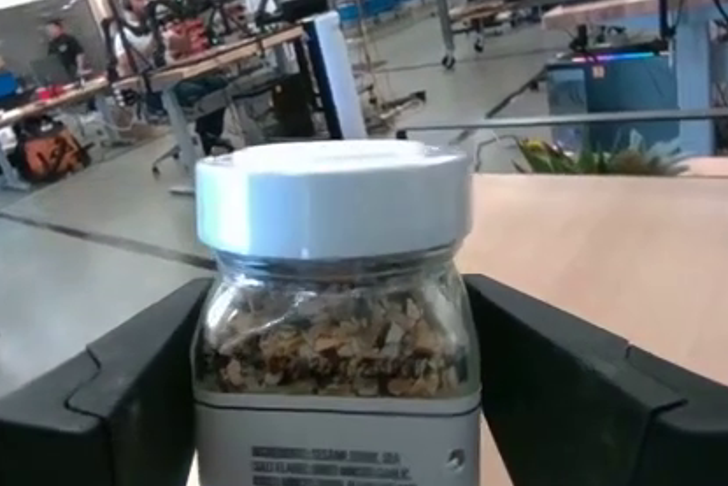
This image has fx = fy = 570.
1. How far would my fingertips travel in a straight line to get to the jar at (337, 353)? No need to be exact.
3 cm.
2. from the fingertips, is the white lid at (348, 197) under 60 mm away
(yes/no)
Yes.
